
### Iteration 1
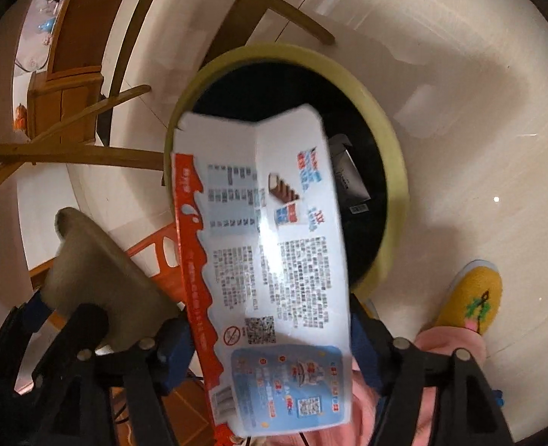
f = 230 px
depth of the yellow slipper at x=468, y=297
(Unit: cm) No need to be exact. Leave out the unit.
26

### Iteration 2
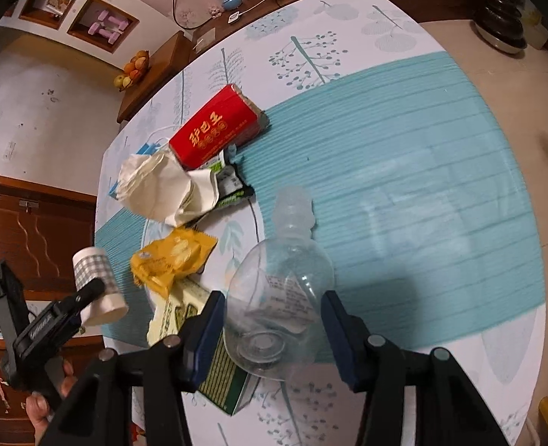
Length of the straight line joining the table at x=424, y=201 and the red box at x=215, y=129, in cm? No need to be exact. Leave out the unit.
18
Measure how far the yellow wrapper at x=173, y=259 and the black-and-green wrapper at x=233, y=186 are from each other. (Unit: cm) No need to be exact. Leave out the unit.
9
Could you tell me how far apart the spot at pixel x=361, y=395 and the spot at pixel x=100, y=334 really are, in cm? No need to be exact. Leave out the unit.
209
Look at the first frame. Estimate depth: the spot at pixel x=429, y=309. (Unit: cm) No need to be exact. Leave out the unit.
35

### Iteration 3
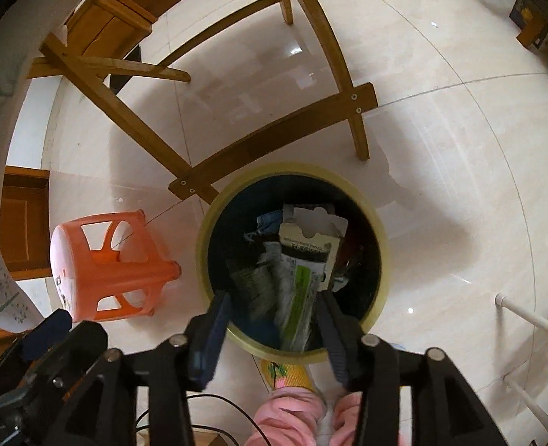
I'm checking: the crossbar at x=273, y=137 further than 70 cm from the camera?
No.
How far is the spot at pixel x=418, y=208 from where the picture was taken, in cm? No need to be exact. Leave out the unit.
42
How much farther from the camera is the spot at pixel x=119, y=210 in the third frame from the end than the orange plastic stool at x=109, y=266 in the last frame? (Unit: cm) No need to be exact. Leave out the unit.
67
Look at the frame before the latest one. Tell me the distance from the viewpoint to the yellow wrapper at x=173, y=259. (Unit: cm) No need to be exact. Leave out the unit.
20
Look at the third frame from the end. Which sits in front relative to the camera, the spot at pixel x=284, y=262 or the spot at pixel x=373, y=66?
spot at pixel x=284, y=262
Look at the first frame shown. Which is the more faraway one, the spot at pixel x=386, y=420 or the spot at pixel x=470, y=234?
spot at pixel x=470, y=234
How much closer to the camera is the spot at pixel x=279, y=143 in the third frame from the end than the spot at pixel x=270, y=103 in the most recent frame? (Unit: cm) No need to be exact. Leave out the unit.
44
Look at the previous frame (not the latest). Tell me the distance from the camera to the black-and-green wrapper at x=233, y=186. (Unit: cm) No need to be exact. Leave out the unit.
21
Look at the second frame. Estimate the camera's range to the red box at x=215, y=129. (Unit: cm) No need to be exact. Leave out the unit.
19
